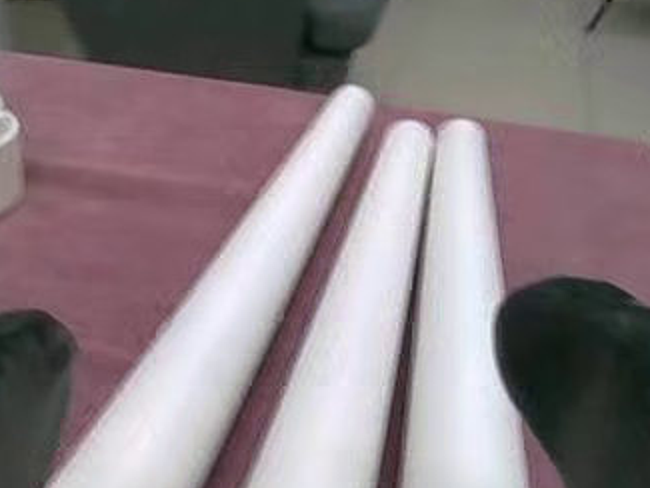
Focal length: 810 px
In the depth comparison of point [345, 331] and point [591, 267], the closer one is point [345, 331].
In the real scene, point [435, 285] and point [179, 205] are separated by 13.6 cm, point to point.
In camera coordinates, point [435, 285] has a depth of 30.3 cm.
Point [181, 269] has a depth from the camera of 33.8 cm.
Point [179, 205] lies at roughly 37.8 cm from the camera.
Point [563, 161] is at a depth of 46.7 cm.
Point [151, 423] lies at roughly 20.8 cm from the camera.
distance from point [591, 267] to point [151, 423] is roughly 23.5 cm
